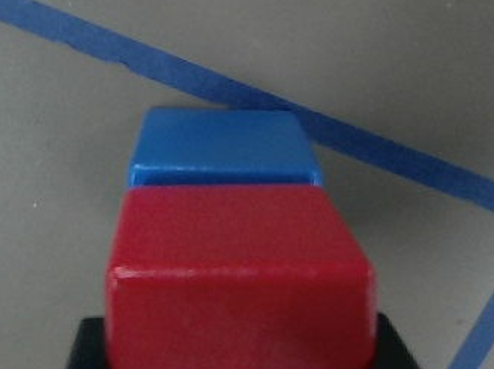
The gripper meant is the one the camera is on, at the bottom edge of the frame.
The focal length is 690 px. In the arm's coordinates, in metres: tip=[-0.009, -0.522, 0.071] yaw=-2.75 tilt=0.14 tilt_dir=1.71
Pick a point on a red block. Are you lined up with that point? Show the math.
Red block: pixel (237, 320)
Going straight down, the gripper lands at: (233, 357)
Error right in the picture: about 0.000 m
Error up in the picture: about 0.025 m
Picture right, in the arm's axes = (cos(yaw), sin(yaw)) = (cos(-2.75), sin(-2.75)) = (-0.924, -0.382)
Picture up, in the arm's axes = (-sin(yaw), cos(yaw)) = (0.382, -0.924)
Move = error right * picture right + error up * picture up = 0.000 * (-0.924, -0.382) + 0.025 * (0.382, -0.924) = (0.010, -0.023) m
Target = tip + move = (-0.009, -0.522) + (0.010, -0.023) = (0.001, -0.545) m
Length of the move = sqrt(0.010^2 + (-0.023)^2) = 0.025 m
Lined up (within 0.02 m)? 0.025 >= 0.02, so no
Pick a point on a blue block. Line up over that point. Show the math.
Blue block: pixel (221, 152)
Going straight down, the gripper lands at: (233, 357)
Error right in the picture: about -0.002 m
Error up in the picture: about 0.039 m
Picture right, in the arm's axes = (cos(yaw), sin(yaw)) = (cos(-2.75), sin(-2.75)) = (-0.924, -0.382)
Picture up, in the arm's axes = (-sin(yaw), cos(yaw)) = (0.382, -0.924)
Move = error right * picture right + error up * picture up = -0.002 * (-0.924, -0.382) + 0.039 * (0.382, -0.924) = (0.017, -0.035) m
Target = tip + move = (-0.009, -0.522) + (0.017, -0.035) = (0.008, -0.557) m
Length of the move = sqrt(0.017^2 + (-0.035)^2) = 0.039 m
Lined up before moving (within 0.02 m)? 0.039 >= 0.02, so no
